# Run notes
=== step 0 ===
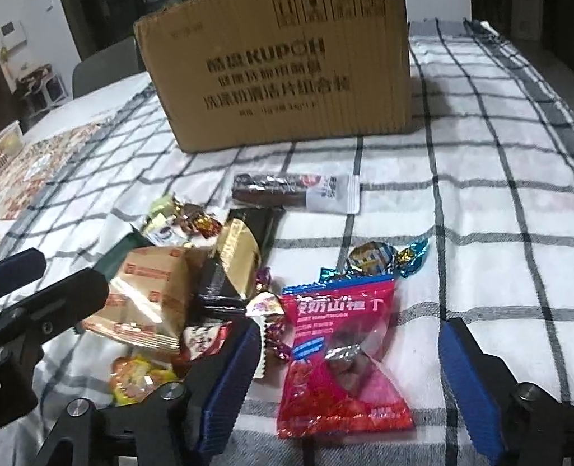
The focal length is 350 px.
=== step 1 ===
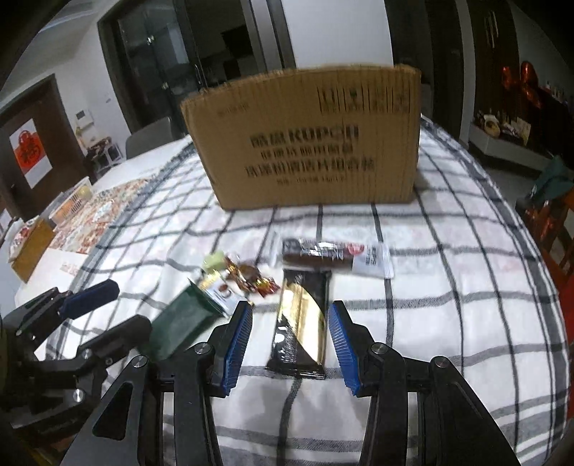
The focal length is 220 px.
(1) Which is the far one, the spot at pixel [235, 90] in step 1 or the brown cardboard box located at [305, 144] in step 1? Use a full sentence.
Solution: Comparing the brown cardboard box located at [305, 144] in step 1 and the spot at pixel [235, 90] in step 1, the more distant object is the brown cardboard box located at [305, 144] in step 1.
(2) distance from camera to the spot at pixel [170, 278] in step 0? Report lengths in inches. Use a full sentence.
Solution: The camera sees the spot at pixel [170, 278] in step 0 at a depth of 7.4 inches.
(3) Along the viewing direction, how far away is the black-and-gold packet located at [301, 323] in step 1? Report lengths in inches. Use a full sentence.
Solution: The black-and-gold packet located at [301, 323] in step 1 is at a depth of 5.9 inches.
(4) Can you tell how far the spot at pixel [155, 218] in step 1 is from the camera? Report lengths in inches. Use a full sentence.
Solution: The spot at pixel [155, 218] in step 1 has a depth from the camera of 12.4 inches.
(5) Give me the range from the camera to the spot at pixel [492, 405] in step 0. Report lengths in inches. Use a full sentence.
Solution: From the lens, the spot at pixel [492, 405] in step 0 is about 2.5 inches away.
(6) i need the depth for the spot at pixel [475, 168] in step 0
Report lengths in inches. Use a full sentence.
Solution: The spot at pixel [475, 168] in step 0 sits 8.9 inches from the camera.
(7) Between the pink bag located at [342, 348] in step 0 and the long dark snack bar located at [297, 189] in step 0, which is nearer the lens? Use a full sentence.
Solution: Between the long dark snack bar located at [297, 189] in step 0 and the pink bag located at [342, 348] in step 0, the lens is nearest to the pink bag.
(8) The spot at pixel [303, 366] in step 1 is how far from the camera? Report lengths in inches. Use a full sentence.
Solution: In camera coordinates, the spot at pixel [303, 366] in step 1 has a depth of 5.1 inches.
